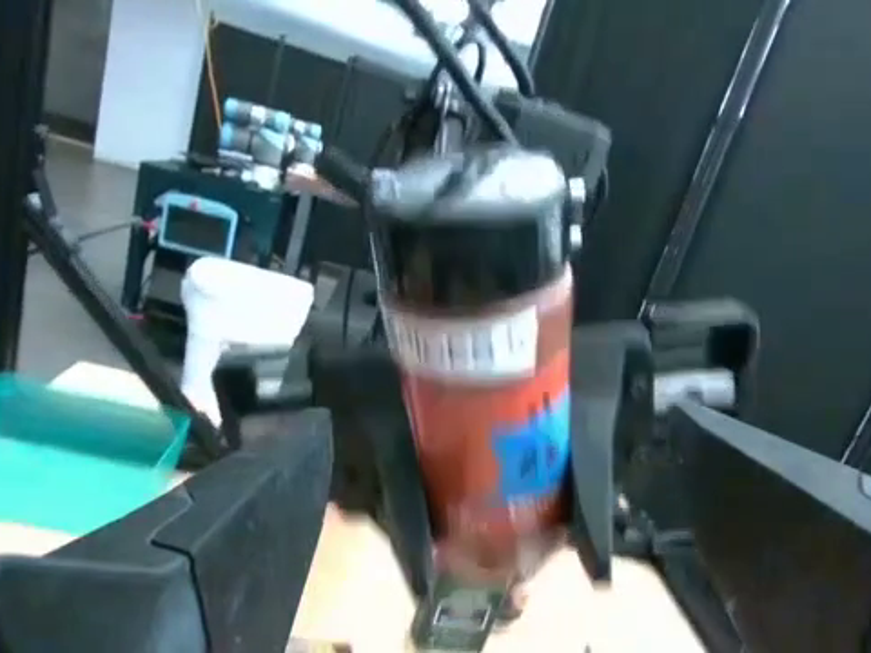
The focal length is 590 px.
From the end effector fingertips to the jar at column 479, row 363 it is 2.3 cm.
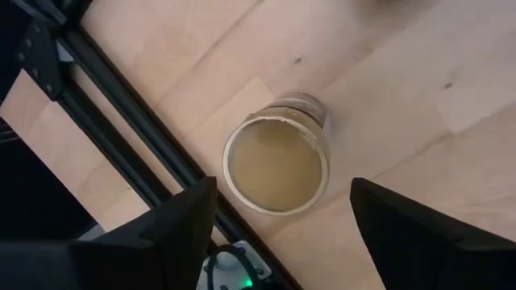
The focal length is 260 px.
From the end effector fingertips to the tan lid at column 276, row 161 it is 3.5 cm.
